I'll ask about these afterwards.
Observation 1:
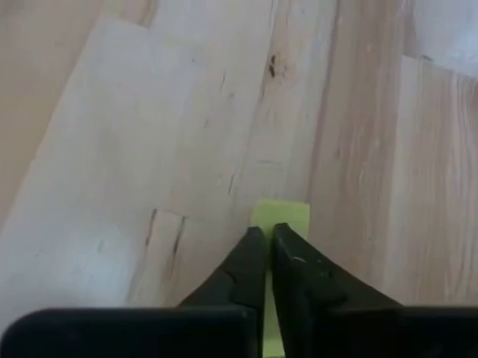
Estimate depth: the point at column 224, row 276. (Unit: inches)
2.7 in.

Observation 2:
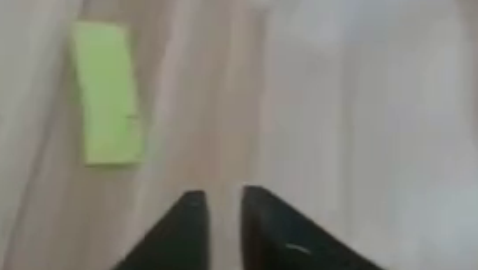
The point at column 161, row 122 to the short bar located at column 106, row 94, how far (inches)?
1.0 in.

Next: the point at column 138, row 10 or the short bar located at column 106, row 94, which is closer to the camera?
The short bar located at column 106, row 94.

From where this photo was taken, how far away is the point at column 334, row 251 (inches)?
3.1 in.

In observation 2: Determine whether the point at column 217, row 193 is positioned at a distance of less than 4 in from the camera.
Nope.

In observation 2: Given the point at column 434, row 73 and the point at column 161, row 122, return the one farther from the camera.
The point at column 434, row 73.

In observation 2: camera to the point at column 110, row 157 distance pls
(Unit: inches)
7.2 in.

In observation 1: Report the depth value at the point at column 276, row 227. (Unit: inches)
3.7 in.

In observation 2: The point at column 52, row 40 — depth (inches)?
7.4 in.

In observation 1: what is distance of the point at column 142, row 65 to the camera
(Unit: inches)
3.7 in.

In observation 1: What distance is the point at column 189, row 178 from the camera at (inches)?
3.6 in.

